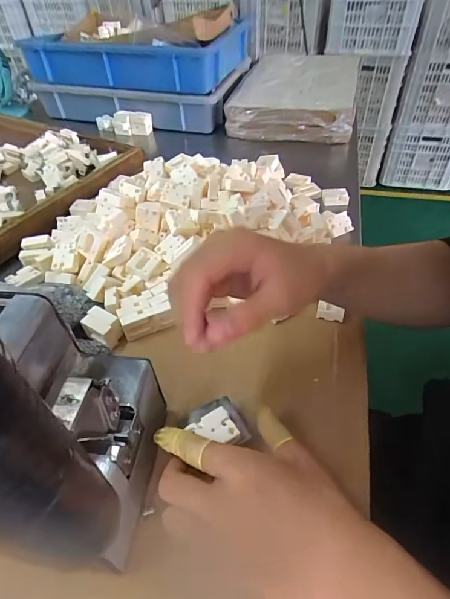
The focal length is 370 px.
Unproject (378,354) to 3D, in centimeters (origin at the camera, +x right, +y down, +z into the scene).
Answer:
(20.1, 7.3, 48.9)

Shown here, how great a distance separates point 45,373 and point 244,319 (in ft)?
0.454

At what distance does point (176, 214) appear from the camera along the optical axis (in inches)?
17.43

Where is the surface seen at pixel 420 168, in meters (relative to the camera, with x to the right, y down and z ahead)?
(1.012, -0.678, 1.929)

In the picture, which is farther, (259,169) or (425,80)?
(425,80)

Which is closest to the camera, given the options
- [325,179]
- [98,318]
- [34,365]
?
[34,365]

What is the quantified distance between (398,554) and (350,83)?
0.937 metres

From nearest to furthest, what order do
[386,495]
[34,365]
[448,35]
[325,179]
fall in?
[34,365], [386,495], [325,179], [448,35]

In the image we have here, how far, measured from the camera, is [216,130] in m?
0.792

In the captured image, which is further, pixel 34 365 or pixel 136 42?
pixel 136 42

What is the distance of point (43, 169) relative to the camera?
61.3 cm

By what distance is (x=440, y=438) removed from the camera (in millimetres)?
484

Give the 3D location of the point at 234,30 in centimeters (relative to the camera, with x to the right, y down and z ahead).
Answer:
(1.9, -52.5, 72.6)

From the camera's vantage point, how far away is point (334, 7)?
138.3cm

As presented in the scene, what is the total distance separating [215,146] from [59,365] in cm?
60.8

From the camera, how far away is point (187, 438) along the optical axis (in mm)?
257

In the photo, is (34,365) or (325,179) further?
(325,179)

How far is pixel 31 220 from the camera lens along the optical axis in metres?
0.513

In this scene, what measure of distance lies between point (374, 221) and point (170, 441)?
2.022 meters

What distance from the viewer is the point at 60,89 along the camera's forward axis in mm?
807

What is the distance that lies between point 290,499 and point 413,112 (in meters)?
1.963

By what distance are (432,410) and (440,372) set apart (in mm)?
52

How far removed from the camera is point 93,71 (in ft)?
2.475
